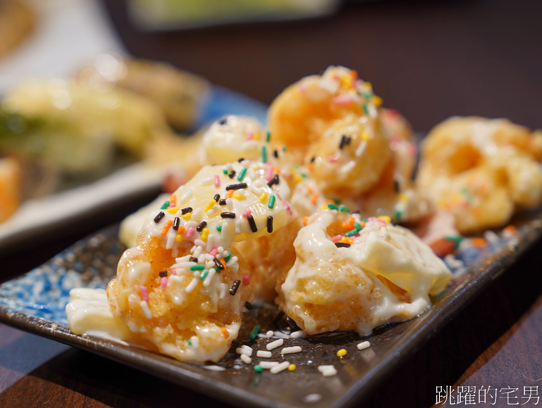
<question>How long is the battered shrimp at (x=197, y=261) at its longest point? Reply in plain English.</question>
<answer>It's about 2.4 inches long.</answer>
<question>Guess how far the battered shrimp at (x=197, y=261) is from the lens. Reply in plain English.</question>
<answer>7.3 inches.</answer>
